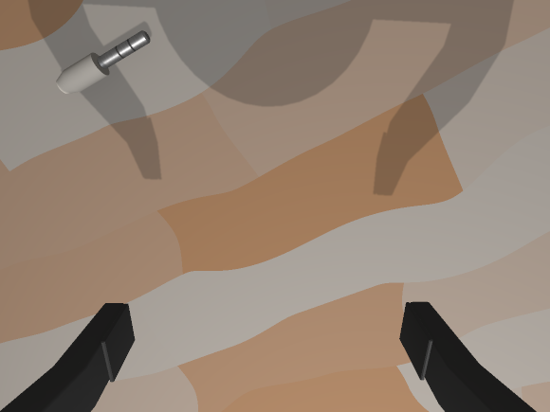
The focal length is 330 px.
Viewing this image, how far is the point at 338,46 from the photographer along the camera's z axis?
0.558 feet

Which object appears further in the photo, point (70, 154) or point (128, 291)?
point (128, 291)

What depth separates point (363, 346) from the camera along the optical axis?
0.221 meters

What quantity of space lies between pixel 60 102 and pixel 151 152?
0.188 feet

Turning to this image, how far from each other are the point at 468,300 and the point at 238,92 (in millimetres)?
186

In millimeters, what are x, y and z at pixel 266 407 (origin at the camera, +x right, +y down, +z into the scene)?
(-6, 148, 241)

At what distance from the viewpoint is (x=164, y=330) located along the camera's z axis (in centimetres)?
22.7

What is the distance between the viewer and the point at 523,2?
160 millimetres

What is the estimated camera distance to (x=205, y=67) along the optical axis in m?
0.177

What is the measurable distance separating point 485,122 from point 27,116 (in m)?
0.256

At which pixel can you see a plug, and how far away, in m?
[98, 64], 0.171 m

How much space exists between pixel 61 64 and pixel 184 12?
75 millimetres

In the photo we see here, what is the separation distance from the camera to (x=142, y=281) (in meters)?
0.217

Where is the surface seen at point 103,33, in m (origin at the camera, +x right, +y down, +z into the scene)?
(-0.091, -0.092, 0.175)

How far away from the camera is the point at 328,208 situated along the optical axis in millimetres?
195

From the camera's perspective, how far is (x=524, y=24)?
0.163 metres
